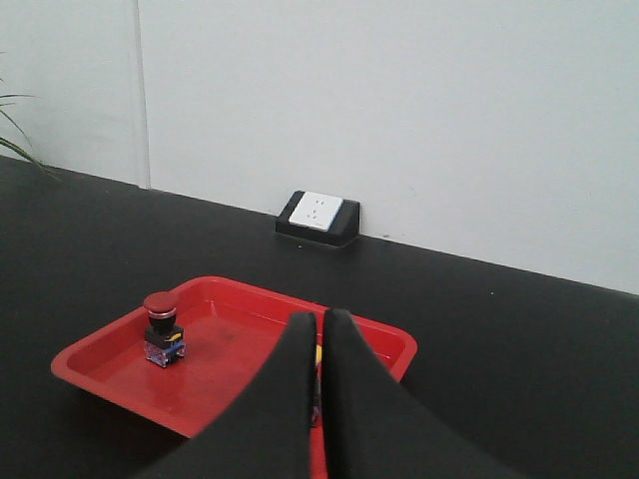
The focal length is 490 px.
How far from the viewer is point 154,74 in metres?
1.126

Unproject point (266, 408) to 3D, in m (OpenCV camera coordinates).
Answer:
(-0.008, 0.028, 0.076)

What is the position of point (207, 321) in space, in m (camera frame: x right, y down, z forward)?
(-0.146, 0.129, 0.649)

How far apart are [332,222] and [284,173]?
17.6 cm

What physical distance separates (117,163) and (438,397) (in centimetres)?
103.1

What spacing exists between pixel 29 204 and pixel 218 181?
0.399 metres

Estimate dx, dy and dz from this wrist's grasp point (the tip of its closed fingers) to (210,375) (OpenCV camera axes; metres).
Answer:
(-0.119, 0.136, 0.422)

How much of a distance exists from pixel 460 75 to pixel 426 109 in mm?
78

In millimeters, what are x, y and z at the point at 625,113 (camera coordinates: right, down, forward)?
(454, -164, 739)

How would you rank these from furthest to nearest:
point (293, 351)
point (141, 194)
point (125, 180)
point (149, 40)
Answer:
point (125, 180) > point (141, 194) > point (149, 40) > point (293, 351)

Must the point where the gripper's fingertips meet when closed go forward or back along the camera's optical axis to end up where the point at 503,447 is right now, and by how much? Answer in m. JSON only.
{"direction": "forward", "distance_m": 0.350}

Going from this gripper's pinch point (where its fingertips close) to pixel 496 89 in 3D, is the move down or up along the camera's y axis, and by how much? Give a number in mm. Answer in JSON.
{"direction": "up", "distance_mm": 249}

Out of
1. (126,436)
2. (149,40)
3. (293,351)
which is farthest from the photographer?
(149,40)

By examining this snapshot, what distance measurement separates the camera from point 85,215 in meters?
1.021

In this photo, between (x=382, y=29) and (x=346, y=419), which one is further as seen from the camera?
(x=382, y=29)

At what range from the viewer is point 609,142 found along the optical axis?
75.9cm

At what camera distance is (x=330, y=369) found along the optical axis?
0.096 metres

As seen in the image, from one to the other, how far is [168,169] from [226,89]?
26.7 cm

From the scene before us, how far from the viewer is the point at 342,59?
35.86 inches

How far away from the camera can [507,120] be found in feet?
2.671

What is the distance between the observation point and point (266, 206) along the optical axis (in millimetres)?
1088

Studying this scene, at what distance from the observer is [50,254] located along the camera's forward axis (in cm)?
82.7

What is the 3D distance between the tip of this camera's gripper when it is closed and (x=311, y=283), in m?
0.657

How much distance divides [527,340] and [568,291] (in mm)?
196

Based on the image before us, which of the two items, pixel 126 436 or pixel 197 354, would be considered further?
pixel 197 354

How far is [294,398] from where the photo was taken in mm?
79

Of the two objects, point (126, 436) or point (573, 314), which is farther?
point (573, 314)
